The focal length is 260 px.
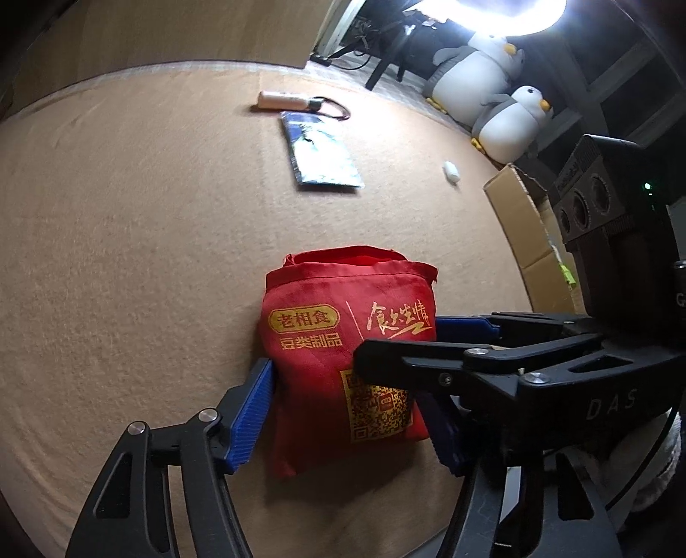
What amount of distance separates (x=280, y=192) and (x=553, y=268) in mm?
326

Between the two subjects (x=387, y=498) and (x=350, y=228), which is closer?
(x=387, y=498)

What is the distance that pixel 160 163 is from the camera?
0.151m

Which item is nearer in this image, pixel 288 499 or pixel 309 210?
pixel 288 499

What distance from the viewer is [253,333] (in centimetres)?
14.3

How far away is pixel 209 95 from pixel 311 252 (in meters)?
0.240

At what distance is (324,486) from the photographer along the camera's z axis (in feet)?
0.406

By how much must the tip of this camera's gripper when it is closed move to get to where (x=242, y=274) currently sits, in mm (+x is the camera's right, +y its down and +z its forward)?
(-62, -46, 22)

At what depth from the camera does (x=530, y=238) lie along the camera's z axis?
0.946 ft

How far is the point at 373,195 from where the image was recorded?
0.754 feet

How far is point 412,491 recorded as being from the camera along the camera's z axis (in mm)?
141

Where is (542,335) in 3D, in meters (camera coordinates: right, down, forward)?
(0.110, 0.024, 0.115)

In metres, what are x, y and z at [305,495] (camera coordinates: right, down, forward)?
(-0.022, 0.116, 0.117)

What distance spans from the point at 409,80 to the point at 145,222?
24.62 inches

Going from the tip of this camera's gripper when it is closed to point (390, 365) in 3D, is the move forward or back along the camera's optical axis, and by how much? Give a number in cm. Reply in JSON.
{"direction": "back", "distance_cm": 3.6}

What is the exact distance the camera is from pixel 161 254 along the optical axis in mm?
133

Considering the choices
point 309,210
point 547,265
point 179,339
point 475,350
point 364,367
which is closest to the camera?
point 475,350

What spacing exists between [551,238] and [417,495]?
1.584 ft

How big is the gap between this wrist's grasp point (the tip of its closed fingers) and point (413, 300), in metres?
0.047

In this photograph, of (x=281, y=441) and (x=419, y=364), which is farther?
(x=281, y=441)

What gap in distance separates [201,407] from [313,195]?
0.170m

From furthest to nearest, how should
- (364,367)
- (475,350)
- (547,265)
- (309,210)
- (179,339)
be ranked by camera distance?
(547,265), (309,210), (179,339), (364,367), (475,350)

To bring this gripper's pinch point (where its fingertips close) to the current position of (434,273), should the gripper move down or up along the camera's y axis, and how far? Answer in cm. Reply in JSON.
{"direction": "up", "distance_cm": 4.6}

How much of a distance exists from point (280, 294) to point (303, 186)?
0.113 meters

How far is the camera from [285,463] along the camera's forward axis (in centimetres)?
10.5

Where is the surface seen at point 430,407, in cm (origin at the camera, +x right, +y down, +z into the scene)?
(3.2, 4.2, 8.7)

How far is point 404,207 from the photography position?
0.797ft
